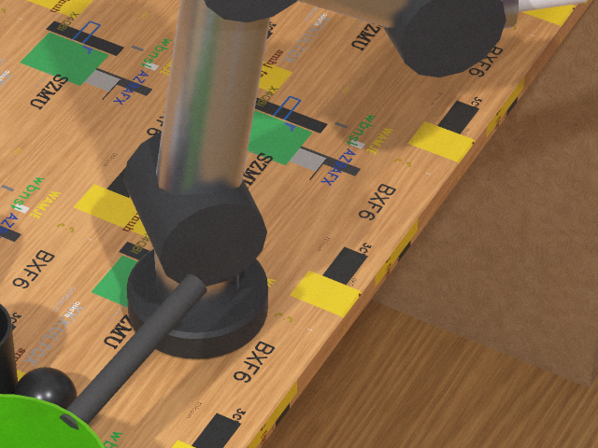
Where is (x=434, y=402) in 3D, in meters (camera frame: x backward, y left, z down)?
(-3.257, -0.179, 0.236)

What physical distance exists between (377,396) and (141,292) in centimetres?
104.1

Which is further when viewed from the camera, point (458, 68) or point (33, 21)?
point (33, 21)

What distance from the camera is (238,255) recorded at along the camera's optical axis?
2188 mm

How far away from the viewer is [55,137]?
246.6 cm

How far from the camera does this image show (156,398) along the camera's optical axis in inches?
87.47

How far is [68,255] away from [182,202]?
0.241 metres

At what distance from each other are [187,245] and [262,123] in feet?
1.157

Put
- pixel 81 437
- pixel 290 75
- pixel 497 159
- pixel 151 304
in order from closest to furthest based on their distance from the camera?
pixel 81 437 < pixel 151 304 < pixel 290 75 < pixel 497 159

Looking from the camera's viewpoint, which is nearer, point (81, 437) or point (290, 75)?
point (81, 437)

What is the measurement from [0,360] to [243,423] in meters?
0.226

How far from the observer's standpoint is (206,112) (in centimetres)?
208.4

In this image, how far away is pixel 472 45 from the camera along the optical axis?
2.165 meters

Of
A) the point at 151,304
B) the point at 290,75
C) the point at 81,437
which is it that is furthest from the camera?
the point at 290,75

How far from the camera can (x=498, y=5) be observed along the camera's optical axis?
2143 millimetres

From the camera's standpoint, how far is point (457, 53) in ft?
7.105

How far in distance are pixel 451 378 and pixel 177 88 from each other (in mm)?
1279

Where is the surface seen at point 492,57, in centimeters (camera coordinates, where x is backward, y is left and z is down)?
(-255.6, -20.0, -17.2)

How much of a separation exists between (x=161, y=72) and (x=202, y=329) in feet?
1.304

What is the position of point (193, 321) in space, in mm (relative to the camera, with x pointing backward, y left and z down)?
(-2241, 95, 88)

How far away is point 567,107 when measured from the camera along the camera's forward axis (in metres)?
2.973

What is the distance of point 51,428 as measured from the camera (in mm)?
2083

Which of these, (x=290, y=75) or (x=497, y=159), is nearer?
(x=290, y=75)
